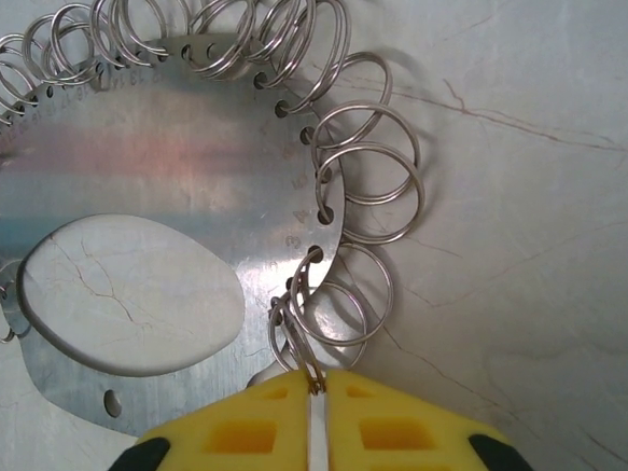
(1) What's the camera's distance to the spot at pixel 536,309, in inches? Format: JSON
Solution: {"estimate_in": 3.1}
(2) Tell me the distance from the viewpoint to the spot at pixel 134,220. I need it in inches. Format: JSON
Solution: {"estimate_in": 5.2}
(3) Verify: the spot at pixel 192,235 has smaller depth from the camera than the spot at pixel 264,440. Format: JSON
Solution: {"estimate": false}
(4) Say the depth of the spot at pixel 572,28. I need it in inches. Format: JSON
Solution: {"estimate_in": 2.9}
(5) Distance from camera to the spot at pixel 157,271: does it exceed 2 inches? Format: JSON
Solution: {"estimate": true}
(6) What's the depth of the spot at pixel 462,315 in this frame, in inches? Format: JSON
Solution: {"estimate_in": 3.3}
